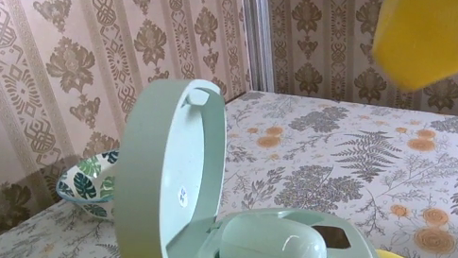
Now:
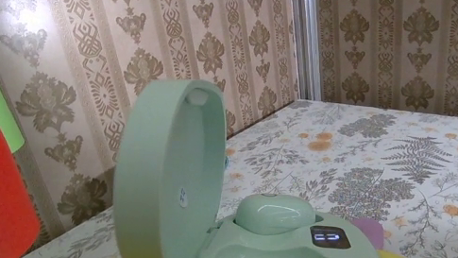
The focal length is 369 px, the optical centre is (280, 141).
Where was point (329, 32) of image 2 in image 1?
[281, 20]
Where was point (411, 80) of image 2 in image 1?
[364, 72]
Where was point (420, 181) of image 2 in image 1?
[369, 180]
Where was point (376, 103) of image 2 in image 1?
[329, 95]
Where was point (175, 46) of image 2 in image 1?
[108, 35]
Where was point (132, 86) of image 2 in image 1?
[57, 80]
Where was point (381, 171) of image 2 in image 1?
[330, 169]
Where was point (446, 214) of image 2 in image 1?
[393, 214]
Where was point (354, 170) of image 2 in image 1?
[303, 168]
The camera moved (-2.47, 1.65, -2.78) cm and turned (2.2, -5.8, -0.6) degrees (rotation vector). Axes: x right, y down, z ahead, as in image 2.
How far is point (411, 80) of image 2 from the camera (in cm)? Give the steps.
Same point in image 1: (364, 72)
Lens distortion: small
Without the rotation = (364, 72) rotated by (-2.2, 5.8, 0.6) degrees = (404, 86)
Disparity in x = 404 - 411 = -7 px, too small to triangulate
Estimated depth ~ 77.1 cm
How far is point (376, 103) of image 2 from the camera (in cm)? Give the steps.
Same point in image 1: (329, 95)
Lens distortion: small
Without the rotation = (329, 95) rotated by (-2.2, 5.8, 0.6) degrees = (368, 109)
Disparity in x = 368 - 376 = -8 px, too small to triangulate
Estimated depth ~ 83.7 cm
